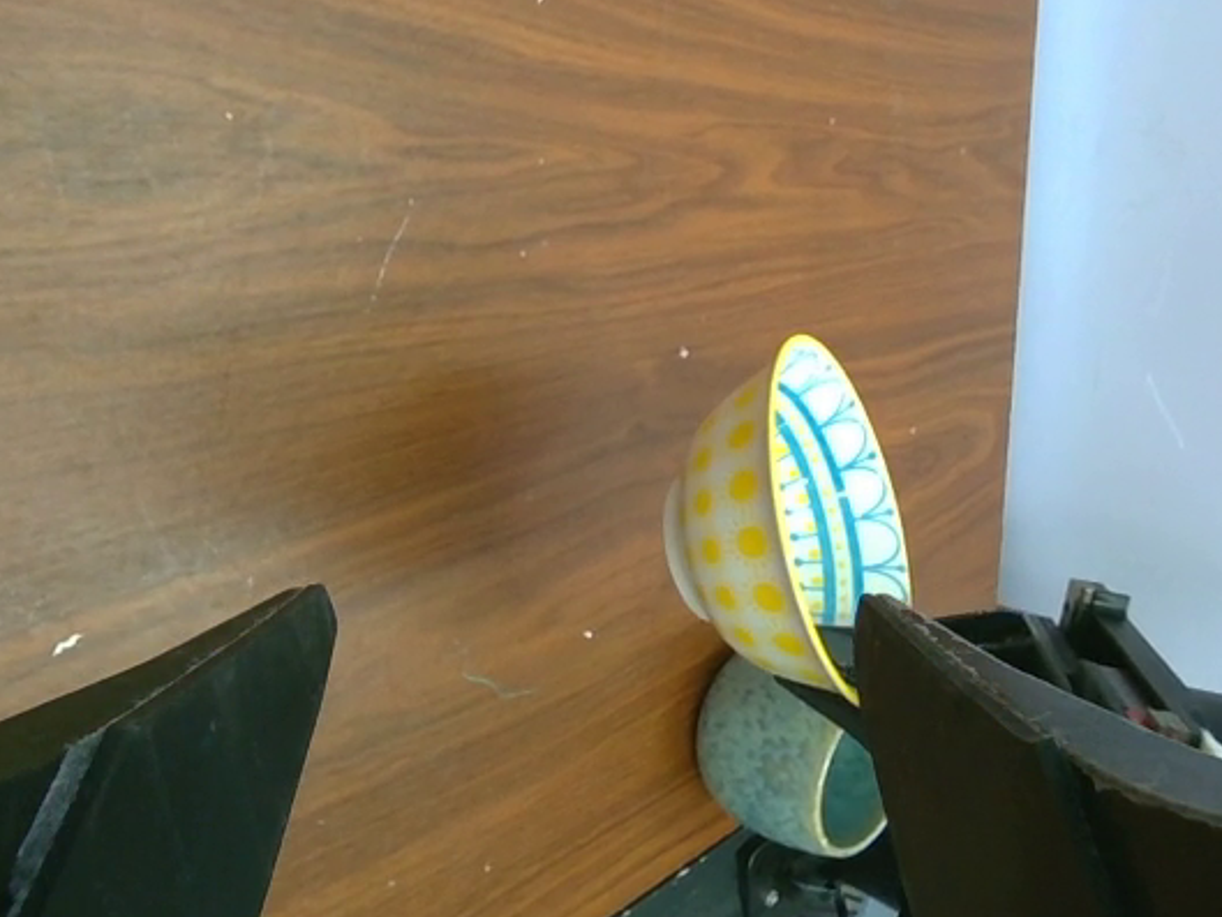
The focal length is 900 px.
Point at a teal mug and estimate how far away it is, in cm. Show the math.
Position in the image: (779, 765)
Edges: (702, 709), (873, 839)
Size in pixels = sqrt((873 - 702)**2 + (839 - 709)**2) = 215 px
Real size ~ 11.2 cm
Distance = focal length * real size / size in pixels = 900 * 11.2 / 215 = 46.9 cm
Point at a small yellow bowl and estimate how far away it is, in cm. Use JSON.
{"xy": [779, 509], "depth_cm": 24.5}
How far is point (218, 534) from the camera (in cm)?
29.3
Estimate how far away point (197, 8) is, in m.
0.265
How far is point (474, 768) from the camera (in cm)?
38.4
